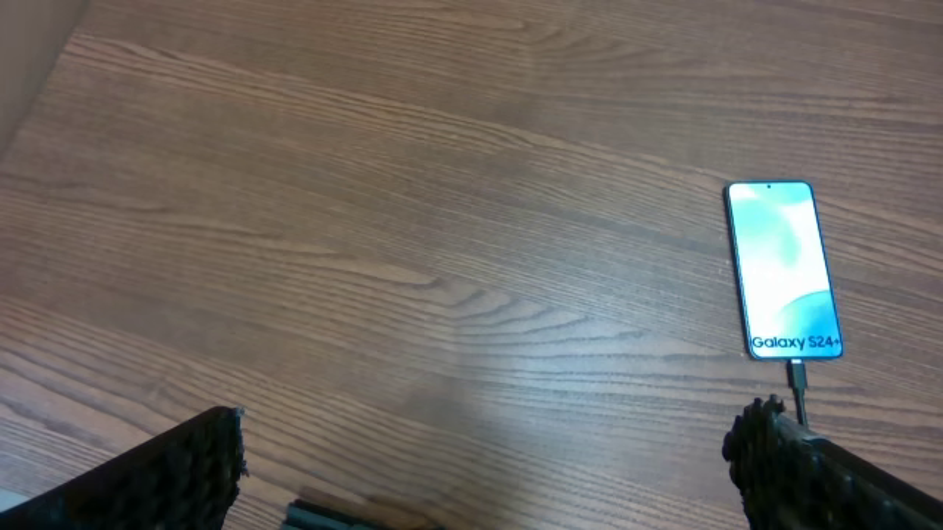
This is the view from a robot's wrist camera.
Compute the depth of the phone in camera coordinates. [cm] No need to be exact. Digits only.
40

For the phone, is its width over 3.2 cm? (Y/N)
Y.

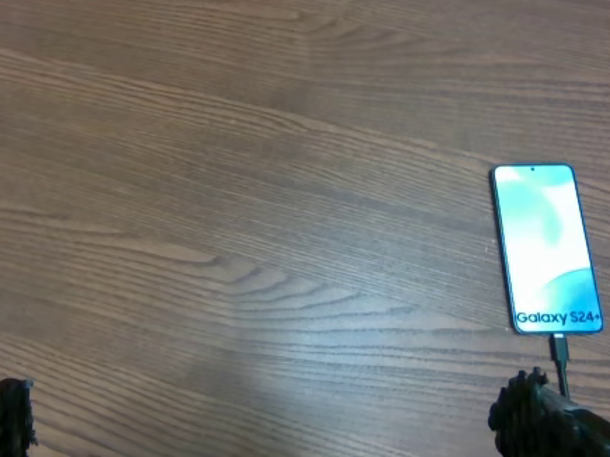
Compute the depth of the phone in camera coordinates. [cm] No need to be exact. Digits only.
40

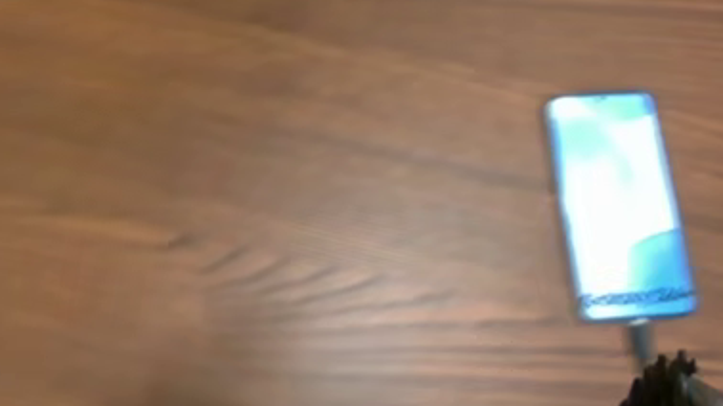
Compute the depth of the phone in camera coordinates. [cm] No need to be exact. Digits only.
41

